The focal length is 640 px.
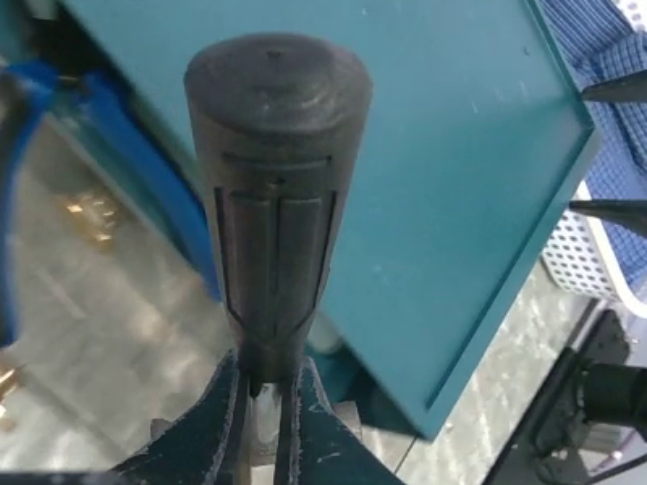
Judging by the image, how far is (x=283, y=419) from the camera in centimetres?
9.9

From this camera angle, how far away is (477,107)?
1.096 ft

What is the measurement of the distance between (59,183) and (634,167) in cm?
59.8

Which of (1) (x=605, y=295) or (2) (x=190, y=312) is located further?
(1) (x=605, y=295)

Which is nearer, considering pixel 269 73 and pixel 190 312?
pixel 269 73

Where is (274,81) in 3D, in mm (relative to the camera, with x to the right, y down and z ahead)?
(-6, -18, 72)

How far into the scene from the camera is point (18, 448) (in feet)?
1.067

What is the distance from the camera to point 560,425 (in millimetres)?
630

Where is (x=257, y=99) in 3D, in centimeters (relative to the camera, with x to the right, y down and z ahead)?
(-0.7, -1.6, 7.1)

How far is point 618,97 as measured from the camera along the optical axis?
37.5 centimetres

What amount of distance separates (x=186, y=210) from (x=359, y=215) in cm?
7.7

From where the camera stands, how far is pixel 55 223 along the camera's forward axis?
13.71 inches

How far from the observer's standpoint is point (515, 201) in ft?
1.147

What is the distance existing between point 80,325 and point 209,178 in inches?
11.92

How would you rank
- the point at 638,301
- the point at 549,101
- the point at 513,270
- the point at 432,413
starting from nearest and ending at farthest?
the point at 432,413, the point at 513,270, the point at 549,101, the point at 638,301

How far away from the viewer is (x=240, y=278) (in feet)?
0.312

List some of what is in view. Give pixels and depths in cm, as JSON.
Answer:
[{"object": "teal box", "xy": [450, 81], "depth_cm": 32.1}, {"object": "small black-handled hammer", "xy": [274, 177], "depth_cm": 7.6}]

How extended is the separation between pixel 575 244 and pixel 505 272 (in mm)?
279
